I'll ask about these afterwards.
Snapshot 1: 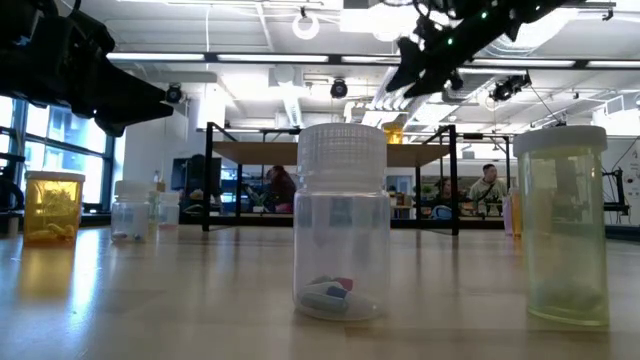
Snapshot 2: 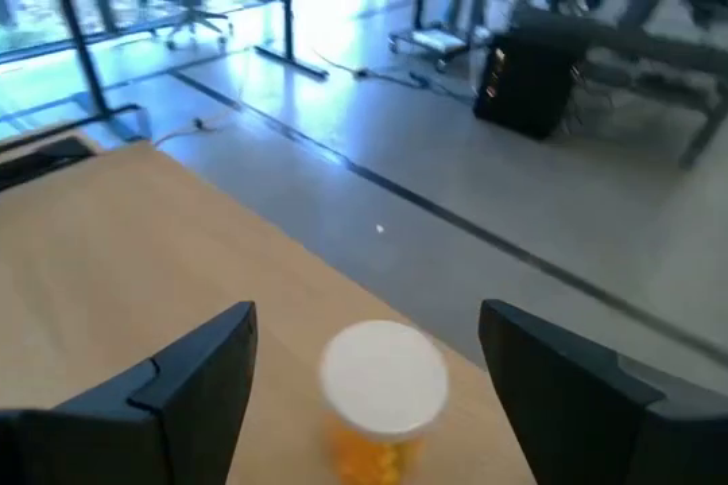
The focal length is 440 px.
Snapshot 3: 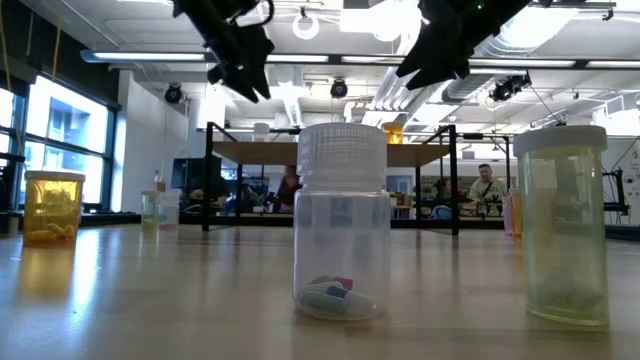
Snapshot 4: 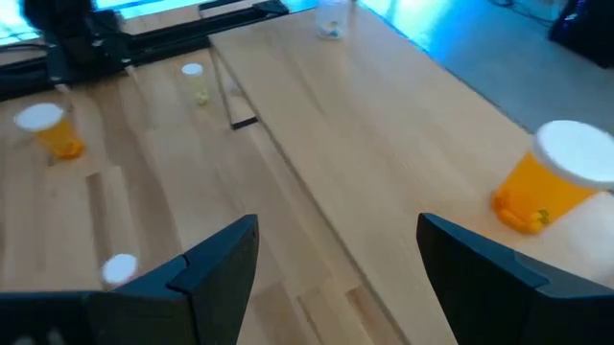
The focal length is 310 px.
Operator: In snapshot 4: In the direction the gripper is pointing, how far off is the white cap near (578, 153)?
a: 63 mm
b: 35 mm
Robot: a
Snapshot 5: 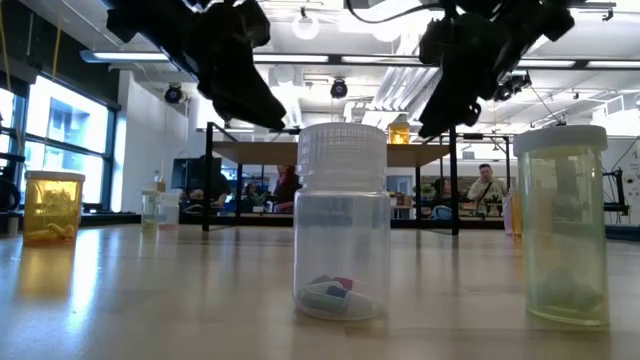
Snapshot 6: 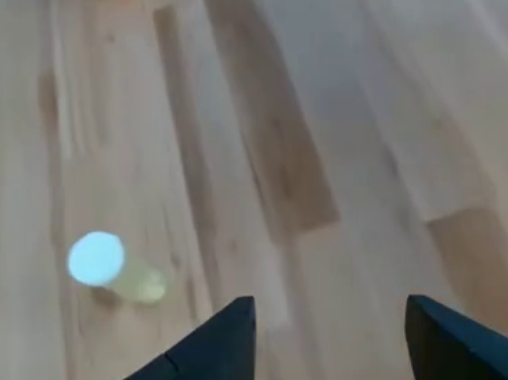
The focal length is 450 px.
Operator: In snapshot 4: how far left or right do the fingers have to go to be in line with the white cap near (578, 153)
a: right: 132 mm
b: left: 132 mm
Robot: a
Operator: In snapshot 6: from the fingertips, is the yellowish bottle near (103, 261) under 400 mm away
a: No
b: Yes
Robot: b
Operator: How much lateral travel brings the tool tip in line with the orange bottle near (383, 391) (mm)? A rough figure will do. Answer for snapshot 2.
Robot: right: 7 mm
